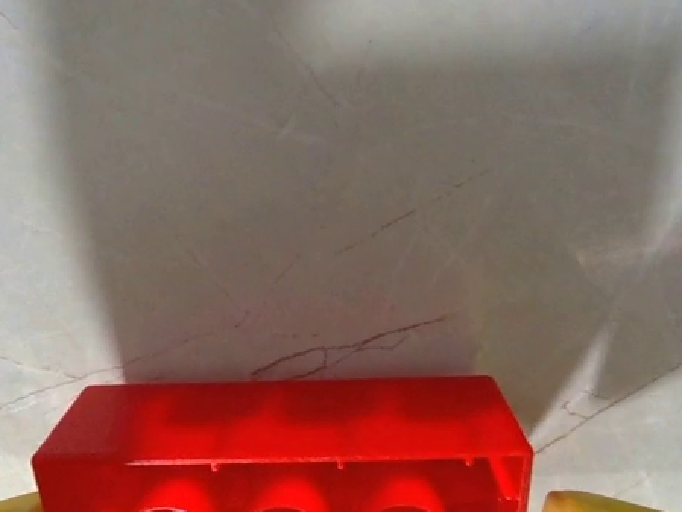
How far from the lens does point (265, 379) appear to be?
9.5 cm

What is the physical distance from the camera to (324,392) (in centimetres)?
8.8

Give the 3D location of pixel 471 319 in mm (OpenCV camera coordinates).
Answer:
(20, 10, 93)

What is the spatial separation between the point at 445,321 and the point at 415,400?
0.014 metres

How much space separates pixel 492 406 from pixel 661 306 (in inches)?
1.26

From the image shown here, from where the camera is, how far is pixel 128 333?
0.092 meters

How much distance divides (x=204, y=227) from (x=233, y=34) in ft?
0.088

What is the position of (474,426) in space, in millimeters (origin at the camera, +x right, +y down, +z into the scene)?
(18, 23, 79)

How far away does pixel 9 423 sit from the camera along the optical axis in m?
0.097

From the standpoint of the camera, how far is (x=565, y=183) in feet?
0.287

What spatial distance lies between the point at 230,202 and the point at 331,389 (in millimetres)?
32

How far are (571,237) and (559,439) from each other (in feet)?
0.115

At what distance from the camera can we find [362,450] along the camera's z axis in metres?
0.074

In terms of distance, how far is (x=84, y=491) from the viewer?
0.251 ft

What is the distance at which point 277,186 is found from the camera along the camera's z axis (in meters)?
0.086

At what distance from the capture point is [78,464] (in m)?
0.074

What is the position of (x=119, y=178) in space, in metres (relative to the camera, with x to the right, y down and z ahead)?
(-0.032, -0.011, 0.085)

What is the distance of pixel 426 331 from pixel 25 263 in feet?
0.207
